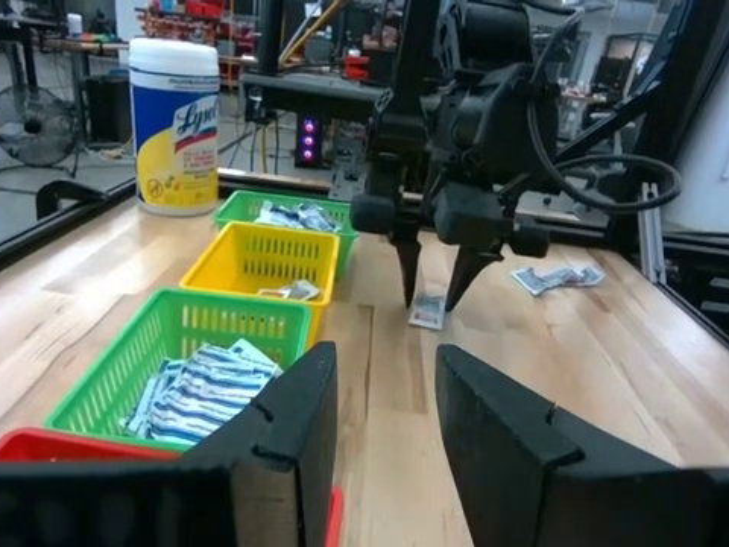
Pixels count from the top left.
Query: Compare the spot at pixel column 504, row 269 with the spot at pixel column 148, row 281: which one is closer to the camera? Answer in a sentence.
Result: The spot at pixel column 504, row 269 and the spot at pixel column 148, row 281 differ in depth, and the closer of them is the spot at pixel column 148, row 281.
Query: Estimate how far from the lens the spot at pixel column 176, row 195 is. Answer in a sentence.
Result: The photo places the spot at pixel column 176, row 195 at a depth of 64.7 centimeters.
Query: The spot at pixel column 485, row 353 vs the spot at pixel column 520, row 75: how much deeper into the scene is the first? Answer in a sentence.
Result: Subtracting the depth of the spot at pixel column 520, row 75 from that of the spot at pixel column 485, row 353 gives 12.6 centimeters.
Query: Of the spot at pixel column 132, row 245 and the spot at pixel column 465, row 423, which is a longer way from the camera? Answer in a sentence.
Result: Checking the spot at pixel column 132, row 245 against the spot at pixel column 465, row 423, the farther from the camera turns out to be the spot at pixel column 132, row 245.
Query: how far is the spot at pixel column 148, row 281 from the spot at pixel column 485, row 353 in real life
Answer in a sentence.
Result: The estimated distance from the spot at pixel column 148, row 281 to the spot at pixel column 485, row 353 is 33.9 centimeters.
